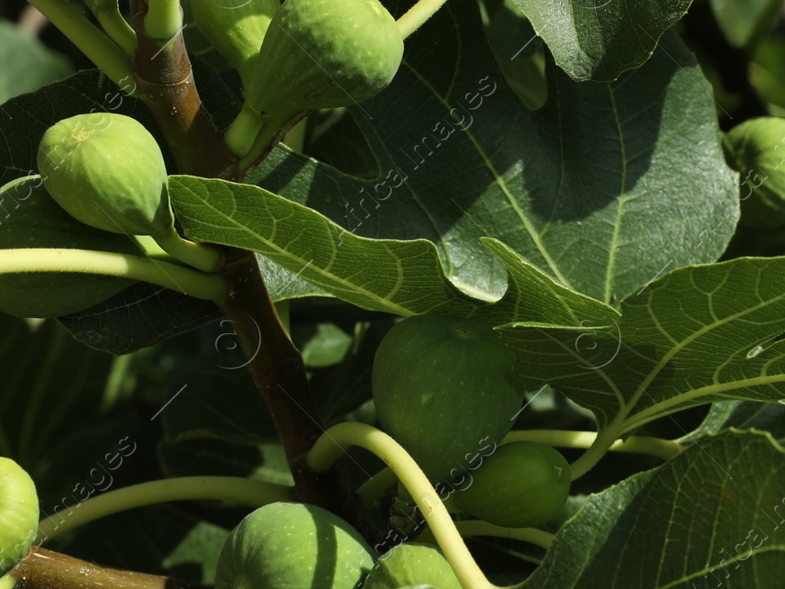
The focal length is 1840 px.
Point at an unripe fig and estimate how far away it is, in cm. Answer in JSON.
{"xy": [446, 391], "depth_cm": 46.3}
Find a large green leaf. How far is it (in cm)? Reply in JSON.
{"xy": [748, 357], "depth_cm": 47.4}
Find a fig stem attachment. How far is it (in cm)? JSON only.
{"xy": [43, 264], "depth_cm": 45.5}
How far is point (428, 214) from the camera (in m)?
0.526
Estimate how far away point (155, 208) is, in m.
0.456
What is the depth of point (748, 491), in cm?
42.8
